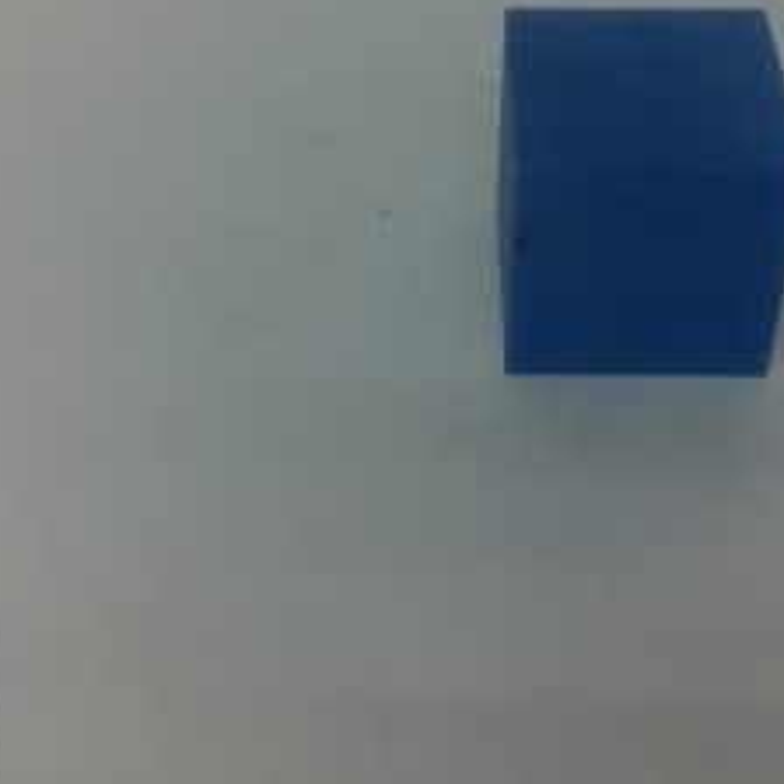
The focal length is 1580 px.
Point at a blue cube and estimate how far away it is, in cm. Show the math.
Position in the image: (649, 141)
Edges: (652, 12), (652, 372)
Apparent span = 372 - 12 = 360 px
Real span: about 6.5 cm
Distance = focal length * real span / apparent span = 1580 * 6.5 / 360 = 28.5 cm
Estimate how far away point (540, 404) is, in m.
0.29
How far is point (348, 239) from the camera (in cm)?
32.0
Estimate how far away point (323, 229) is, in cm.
32.3
